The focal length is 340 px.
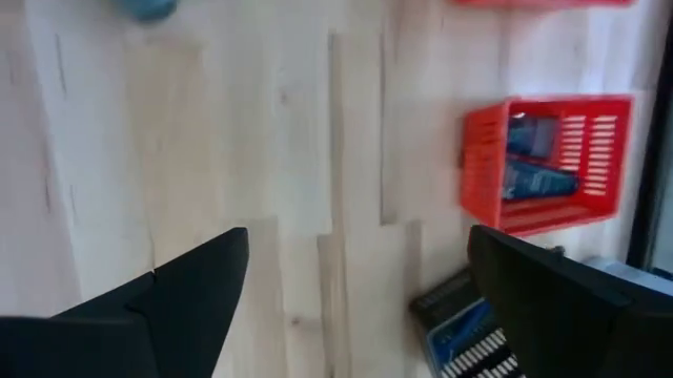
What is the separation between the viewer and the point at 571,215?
31.1 centimetres

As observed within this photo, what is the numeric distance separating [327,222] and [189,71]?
0.483ft

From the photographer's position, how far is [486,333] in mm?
361

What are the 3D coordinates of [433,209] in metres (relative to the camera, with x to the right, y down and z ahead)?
(0.090, 0.020, 0.313)

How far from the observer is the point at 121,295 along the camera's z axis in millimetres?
64

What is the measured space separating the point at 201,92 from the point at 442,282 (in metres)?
0.270

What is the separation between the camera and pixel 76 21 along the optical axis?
0.645ft

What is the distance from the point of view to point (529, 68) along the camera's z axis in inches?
12.66

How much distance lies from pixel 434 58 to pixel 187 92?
19.5 centimetres

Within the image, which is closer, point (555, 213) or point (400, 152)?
point (400, 152)

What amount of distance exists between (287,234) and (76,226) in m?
0.138

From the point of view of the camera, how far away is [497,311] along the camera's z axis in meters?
0.093

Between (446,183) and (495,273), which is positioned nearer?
(495,273)

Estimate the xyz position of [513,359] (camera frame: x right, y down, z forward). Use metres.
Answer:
(0.176, 0.169, 0.334)

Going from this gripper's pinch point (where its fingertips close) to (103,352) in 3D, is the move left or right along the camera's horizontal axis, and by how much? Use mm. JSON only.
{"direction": "left", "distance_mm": 43}

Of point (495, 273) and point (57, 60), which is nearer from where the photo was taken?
point (495, 273)

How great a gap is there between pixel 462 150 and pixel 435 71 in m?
0.075

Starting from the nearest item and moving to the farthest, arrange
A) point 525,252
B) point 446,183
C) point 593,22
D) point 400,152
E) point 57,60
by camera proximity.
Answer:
point 525,252, point 57,60, point 400,152, point 446,183, point 593,22

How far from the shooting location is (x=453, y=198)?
1.046ft

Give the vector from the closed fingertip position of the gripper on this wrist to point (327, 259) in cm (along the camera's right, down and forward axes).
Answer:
(-1.7, 4.1, 17.5)

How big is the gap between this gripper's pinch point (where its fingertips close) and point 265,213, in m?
0.162

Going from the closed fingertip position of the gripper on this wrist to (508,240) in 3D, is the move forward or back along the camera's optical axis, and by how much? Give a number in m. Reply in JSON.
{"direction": "back", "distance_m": 0.019}

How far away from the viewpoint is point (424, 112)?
291 millimetres

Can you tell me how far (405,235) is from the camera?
30.7cm

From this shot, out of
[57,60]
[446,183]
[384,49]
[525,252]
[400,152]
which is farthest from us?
[446,183]

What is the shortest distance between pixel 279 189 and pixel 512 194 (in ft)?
0.727

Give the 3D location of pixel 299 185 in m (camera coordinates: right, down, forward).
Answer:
(-0.027, -0.002, 0.263)
